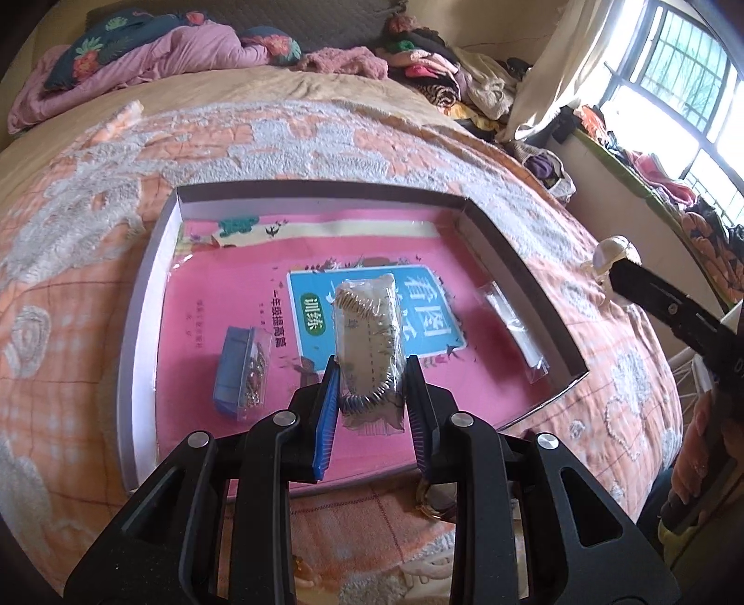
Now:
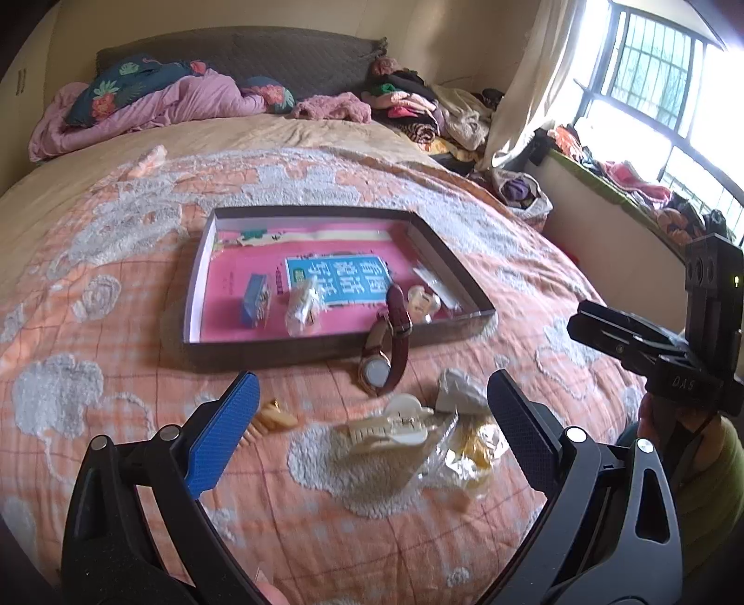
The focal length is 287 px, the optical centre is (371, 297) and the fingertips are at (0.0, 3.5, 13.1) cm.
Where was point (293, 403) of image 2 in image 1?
[322, 554]
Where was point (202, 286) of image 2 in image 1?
[154, 330]
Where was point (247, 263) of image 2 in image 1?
[226, 282]
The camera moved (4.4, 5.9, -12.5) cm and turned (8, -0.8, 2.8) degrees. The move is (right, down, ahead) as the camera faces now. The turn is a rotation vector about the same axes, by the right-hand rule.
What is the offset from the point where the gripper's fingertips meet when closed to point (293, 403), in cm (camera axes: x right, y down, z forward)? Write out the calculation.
Same point in image 1: (322, 554)
Lens distortion: too large to triangulate
Depth ≈ 20.5 cm
Right of the camera ≈ -6.0 cm
Down from the camera ≈ 8.2 cm
Offset = (right, down, depth) - fingertips = (-6.0, 8.2, 20.5) - (0.0, 3.5, 13.1) = (-6.0, 4.7, 7.4) cm
Between the fingers? no
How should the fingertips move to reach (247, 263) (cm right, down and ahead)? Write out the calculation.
Same point in image 1: (226, 282)
Lens distortion: small
Without the rotation = (226, 282) rotated by (-8, 0.8, -2.8) degrees = (231, 329)
Parallax in y = 329 - 263 = 66 px
Pixels from centre = 329 - 297 = 32 px
Depth = (focal length × move down - pixels from centre × move ahead) / parallax = (287 × 5.9 - 32 × (-12.5)) / 66 = (1693.3 - (-400)) / 66 = 2093.3 / 66 = 31.7 cm
Right of the camera ≈ -14.7 cm
Down from the camera ≈ -4.0 cm
Offset = (right, down, depth) - fingertips = (-14.7, -4.0, 31.7) - (0.0, 3.5, 13.1) = (-14.7, -7.5, 18.6) cm
Between the fingers? no
